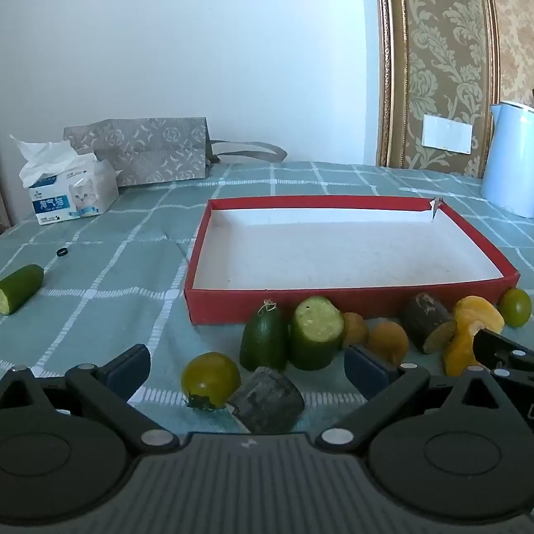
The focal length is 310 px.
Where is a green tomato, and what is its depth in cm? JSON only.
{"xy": [211, 380], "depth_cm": 16.1}
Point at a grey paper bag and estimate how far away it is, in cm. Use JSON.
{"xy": [140, 150], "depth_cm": 51.8}
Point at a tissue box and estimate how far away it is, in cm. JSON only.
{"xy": [72, 189], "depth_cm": 41.1}
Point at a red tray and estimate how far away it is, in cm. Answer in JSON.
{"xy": [350, 296], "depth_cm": 21.5}
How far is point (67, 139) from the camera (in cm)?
49.1
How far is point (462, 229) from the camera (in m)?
0.318
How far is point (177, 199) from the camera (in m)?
0.480
